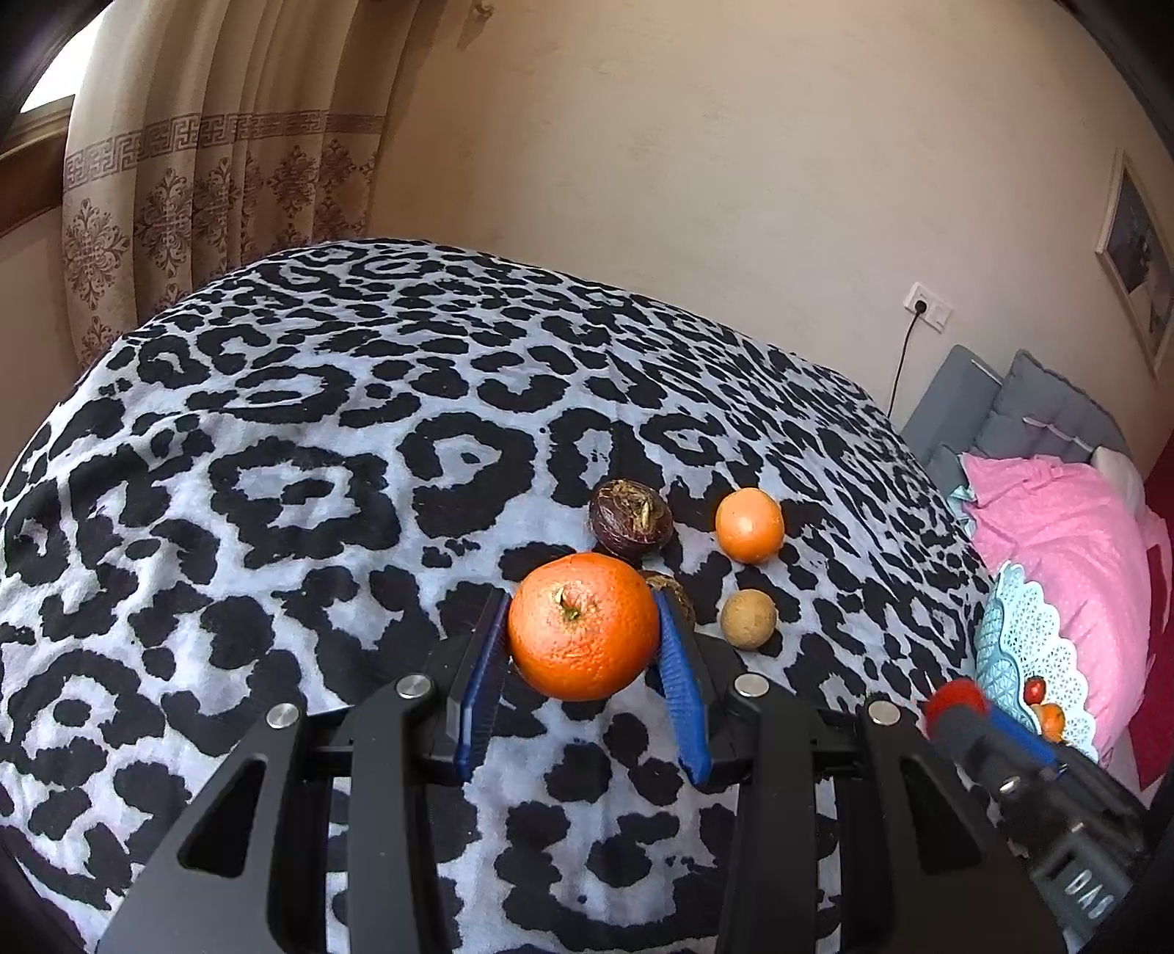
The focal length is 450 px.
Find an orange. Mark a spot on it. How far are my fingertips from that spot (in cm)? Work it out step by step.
Where the fingertips would meet: at (580, 602), depth ~ 13.1 cm
Orange: at (585, 624), depth ~ 9.9 cm
Ahead = object depth - fingertip depth = 9.9 - 13.1 = -3.2 cm
Right of the fingertips ~ 0.1 cm
Down from the fingertips ~ -0.3 cm
Distance = sqrt(ahead**2 + right**2 + down**2) = sqrt((-3.2)**2 + 0.1**2 + (-0.3)**2) = 3.2 cm
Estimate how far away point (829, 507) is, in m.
0.291
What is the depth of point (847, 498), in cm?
30.3
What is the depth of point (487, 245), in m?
0.998
